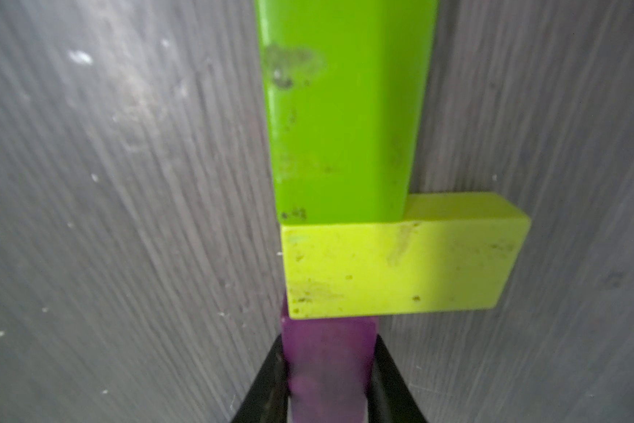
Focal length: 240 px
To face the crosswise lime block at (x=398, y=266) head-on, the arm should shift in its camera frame up.
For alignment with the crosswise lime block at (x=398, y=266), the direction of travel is right.
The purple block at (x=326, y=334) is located 1.1 inches from the end effector's fingertips.
